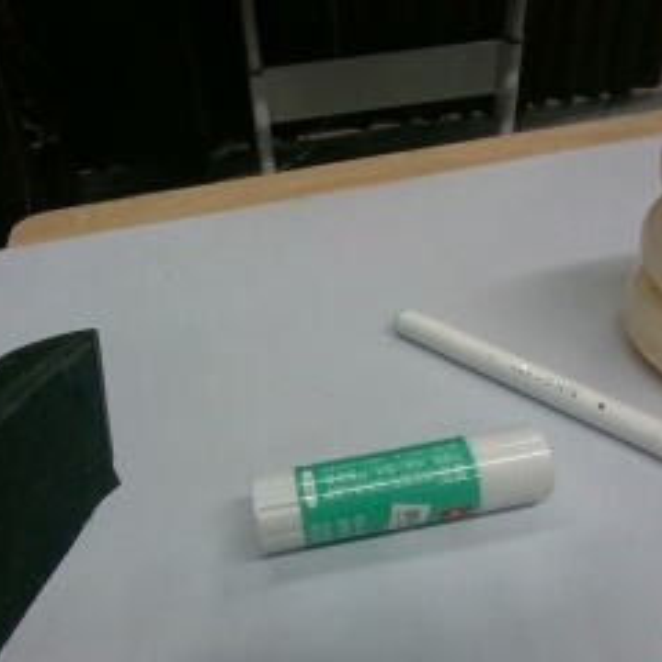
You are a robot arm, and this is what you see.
Pushing the white pen seen at (539, 387) rightward: does that bring it nearer the image centre?
no
Which direction, left or right in the image, do you nudge the green-labelled glue stick seen at (401, 489) to move it farther from the white pen seen at (539, 387)?
left
